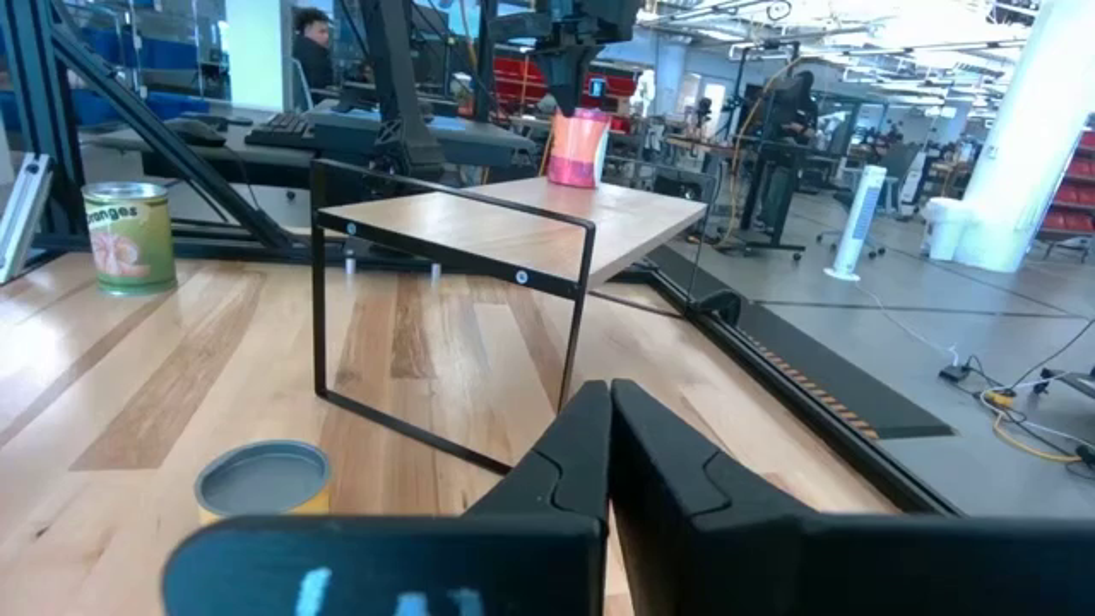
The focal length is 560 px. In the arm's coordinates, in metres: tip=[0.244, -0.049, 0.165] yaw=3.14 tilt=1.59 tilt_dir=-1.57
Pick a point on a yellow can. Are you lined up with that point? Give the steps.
Yellow can: pixel (262, 483)
Going straight down, the gripper lands: below the picture
Gap right in the picture ≈ -0.148 m
Gap up in the picture ≈ 0.155 m
Picture right, in the arm's axes = (cos(yaw), sin(yaw)) = (cos(3.14), sin(3.14)) = (-1.000, 0.002)
Picture up, in the arm's axes = (-sin(yaw), cos(yaw)) = (-0.002, -1.000)
Move = gap right × picture right + gap up × picture up = -0.148 × (-1.000, 0.002) + 0.155 × (-0.002, -1.000) = (0.148, -0.155) m
Goal = tip + move = (0.244, -0.049) + (0.148, -0.155) = (0.392, -0.204) m
Length of the move = √(0.148² + (-0.155)²) = 0.214 m
Lined up (within 0.02 m)? 0.214 ≥ 0.02, so no
